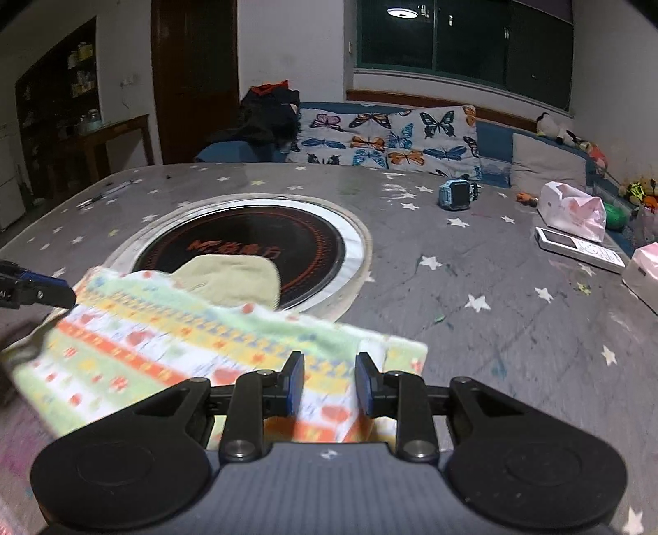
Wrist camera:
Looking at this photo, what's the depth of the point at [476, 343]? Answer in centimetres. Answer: 21.0
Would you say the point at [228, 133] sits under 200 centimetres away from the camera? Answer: Yes.
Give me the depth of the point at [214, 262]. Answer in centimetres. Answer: 27.6
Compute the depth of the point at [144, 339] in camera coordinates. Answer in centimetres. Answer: 17.9
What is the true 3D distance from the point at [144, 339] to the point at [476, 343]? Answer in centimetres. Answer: 24.0
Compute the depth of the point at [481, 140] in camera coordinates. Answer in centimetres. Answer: 165.4
